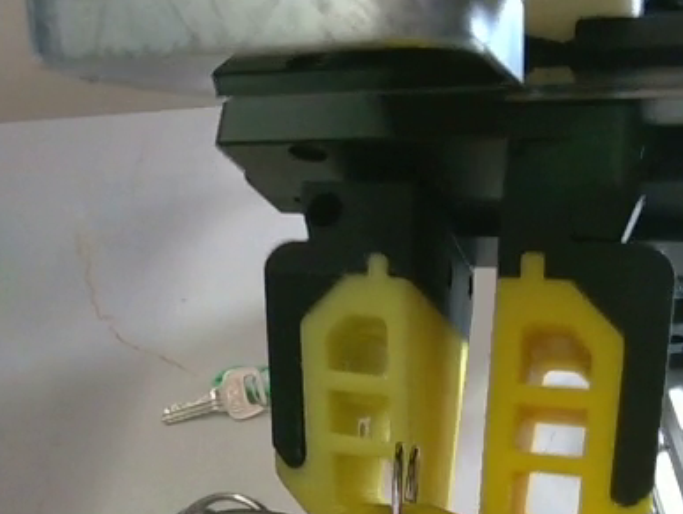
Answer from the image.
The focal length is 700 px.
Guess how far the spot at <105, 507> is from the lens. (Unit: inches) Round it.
approx. 12 in

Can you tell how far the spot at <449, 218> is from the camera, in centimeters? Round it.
approx. 13 cm

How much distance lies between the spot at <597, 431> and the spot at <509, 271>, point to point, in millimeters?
approx. 27 mm

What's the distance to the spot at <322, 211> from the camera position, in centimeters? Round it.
approx. 12 cm

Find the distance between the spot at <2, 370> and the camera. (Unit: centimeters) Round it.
approx. 39 cm

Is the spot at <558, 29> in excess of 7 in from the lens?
no

